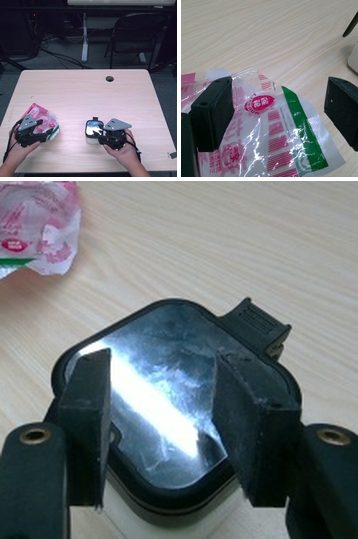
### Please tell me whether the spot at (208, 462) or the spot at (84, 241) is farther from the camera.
The spot at (84, 241)

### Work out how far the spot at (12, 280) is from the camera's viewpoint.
288 mm

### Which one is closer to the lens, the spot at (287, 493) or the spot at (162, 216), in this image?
The spot at (287, 493)

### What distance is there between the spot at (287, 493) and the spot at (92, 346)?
89 mm

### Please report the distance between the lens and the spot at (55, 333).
254 mm

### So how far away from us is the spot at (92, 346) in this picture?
139 mm

